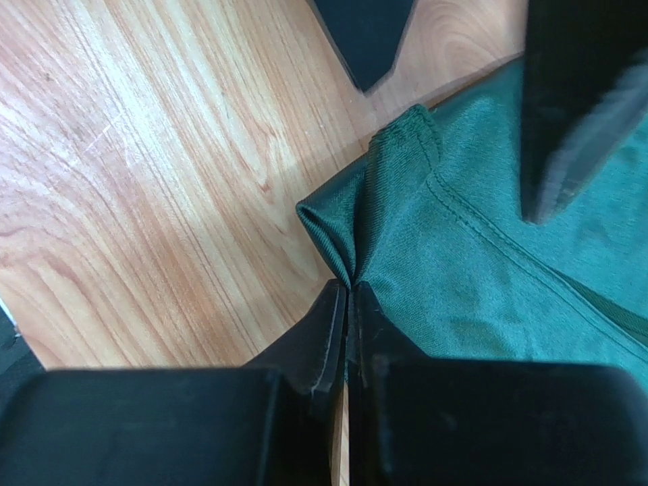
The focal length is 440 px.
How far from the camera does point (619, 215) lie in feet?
0.640

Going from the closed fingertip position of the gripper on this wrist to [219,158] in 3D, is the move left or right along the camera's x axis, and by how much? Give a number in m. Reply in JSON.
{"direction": "left", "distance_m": 0.040}

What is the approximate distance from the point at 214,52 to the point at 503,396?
13.4 cm

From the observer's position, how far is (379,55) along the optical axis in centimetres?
12.1

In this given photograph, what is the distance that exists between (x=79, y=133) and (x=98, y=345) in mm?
62

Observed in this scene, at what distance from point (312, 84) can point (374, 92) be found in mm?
23

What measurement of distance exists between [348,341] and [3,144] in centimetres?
10.6

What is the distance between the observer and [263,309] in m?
0.147

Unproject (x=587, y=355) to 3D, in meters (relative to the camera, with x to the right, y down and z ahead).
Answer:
(0.124, 0.053, 0.196)

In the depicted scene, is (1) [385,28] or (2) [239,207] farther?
(2) [239,207]

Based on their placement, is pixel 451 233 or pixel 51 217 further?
pixel 451 233

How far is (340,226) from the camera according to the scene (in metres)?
0.140

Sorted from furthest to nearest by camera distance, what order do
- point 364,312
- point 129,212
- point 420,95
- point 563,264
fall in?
point 563,264 → point 420,95 → point 129,212 → point 364,312

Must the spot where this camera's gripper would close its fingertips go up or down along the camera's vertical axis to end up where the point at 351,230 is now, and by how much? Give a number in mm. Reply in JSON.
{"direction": "up", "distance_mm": 21}

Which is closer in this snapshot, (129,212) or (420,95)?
(129,212)

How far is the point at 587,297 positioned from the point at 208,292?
0.549ft

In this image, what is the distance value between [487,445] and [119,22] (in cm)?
14.2

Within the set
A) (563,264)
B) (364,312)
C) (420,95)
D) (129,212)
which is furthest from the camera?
(563,264)

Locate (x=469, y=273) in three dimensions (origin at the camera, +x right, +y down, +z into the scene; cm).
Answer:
(5.7, 1.2, 16.8)

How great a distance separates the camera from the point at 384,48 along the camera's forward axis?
0.120m

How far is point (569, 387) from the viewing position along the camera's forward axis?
0.032m

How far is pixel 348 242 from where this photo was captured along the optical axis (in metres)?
0.141

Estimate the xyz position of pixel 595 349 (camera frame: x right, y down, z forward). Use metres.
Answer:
(0.128, 0.050, 0.198)

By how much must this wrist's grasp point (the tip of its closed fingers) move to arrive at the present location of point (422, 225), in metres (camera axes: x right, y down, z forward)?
(0.030, -0.023, 0.011)

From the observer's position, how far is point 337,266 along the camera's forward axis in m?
0.142

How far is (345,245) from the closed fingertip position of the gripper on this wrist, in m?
0.018

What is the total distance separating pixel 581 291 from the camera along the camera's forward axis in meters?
0.192
